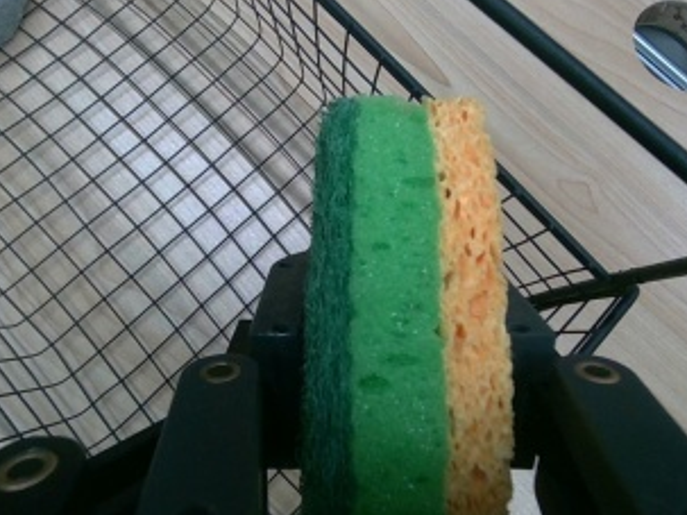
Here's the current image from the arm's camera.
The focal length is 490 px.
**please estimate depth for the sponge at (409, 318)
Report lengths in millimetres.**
62 mm

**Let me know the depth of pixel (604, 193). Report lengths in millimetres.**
214 mm

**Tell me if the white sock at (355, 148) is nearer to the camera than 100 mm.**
not found

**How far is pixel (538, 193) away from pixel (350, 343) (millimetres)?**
175 mm

